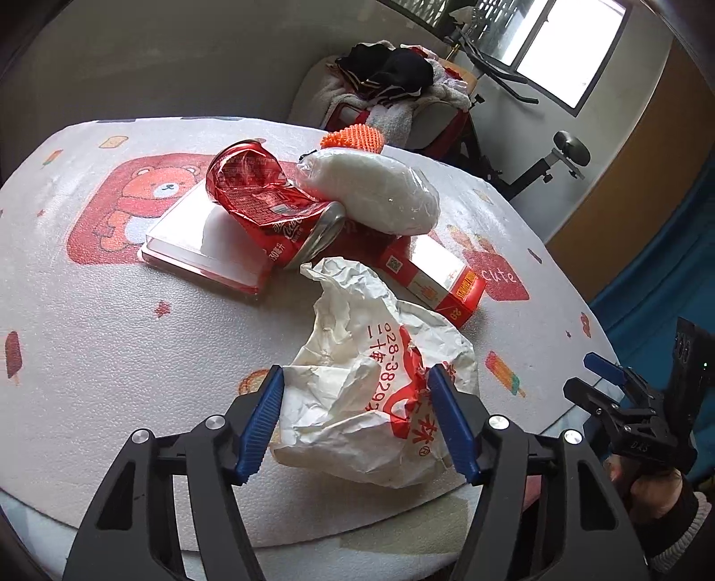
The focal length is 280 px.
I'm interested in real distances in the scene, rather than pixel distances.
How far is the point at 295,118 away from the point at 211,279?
1127 mm

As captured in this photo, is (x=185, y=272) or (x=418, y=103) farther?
(x=418, y=103)

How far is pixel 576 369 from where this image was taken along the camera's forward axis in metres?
0.25

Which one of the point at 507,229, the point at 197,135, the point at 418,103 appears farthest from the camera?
the point at 418,103

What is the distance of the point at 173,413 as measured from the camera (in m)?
0.11

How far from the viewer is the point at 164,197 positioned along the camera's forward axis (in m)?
0.20

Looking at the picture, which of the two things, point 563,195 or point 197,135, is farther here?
point 563,195

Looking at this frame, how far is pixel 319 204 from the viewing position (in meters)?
0.17

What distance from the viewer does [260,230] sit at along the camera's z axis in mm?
146

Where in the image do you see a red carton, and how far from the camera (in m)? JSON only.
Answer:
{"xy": [434, 277], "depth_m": 0.212}

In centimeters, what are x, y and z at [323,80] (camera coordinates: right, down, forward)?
(-12.7, -86.7, 84.2)

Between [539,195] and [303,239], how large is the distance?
4.986 feet

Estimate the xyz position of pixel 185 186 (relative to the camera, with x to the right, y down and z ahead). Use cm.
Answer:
(-16.5, -10.7, 21.4)

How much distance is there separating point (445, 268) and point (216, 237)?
0.18m

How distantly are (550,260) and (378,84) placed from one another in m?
0.80

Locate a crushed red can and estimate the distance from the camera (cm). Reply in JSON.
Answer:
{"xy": [268, 206], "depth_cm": 15.8}

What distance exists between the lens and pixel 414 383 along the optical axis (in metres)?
0.10

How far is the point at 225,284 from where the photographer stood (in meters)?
0.16

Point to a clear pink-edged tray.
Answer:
(201, 246)

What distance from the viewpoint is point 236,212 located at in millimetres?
141
